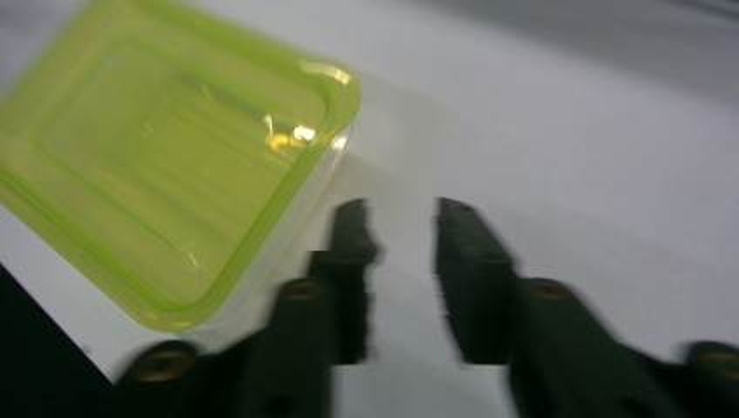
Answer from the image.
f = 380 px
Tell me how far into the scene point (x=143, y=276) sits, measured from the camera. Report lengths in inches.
7.3 inches.
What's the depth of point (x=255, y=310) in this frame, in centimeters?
17.1 centimeters.
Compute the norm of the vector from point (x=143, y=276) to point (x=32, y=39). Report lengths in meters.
0.198 meters.
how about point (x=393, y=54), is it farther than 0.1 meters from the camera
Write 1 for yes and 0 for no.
1
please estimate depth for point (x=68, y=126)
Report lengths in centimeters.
22.4 centimeters.
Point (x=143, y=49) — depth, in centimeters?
23.1 centimeters.
